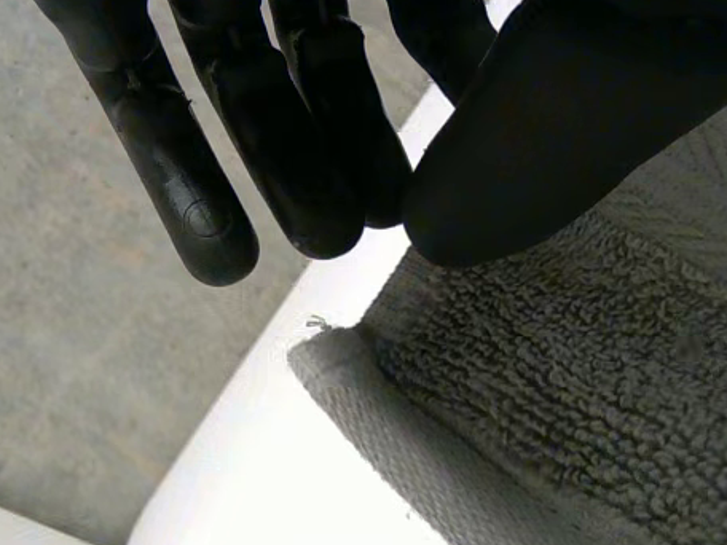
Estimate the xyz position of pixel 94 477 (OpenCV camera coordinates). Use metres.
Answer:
(-0.261, 0.200, 0.624)

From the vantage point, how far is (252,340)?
65.5 centimetres

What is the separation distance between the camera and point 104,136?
1.916 ft

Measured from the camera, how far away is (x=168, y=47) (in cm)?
59.4

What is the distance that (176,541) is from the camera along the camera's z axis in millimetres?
524

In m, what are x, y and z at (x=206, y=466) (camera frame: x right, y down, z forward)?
(-0.139, 0.173, 0.566)

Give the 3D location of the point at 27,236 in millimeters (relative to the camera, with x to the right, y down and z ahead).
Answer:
(-300, -32, 575)

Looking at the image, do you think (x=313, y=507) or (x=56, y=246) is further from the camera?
(x=56, y=246)

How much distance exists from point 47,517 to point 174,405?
154 millimetres

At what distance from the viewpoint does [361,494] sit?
0.35m

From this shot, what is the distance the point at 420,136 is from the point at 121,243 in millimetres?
306

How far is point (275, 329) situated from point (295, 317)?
0.139ft

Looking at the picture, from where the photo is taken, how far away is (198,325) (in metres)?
0.64

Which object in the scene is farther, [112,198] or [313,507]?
[112,198]

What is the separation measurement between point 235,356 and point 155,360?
0.252 feet

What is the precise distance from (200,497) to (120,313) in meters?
0.19

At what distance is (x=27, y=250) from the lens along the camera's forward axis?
576mm

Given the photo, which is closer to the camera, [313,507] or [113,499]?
[313,507]

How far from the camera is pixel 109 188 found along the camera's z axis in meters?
0.59

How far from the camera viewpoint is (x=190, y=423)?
64.6 centimetres

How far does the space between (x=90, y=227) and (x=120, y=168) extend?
0.06 meters
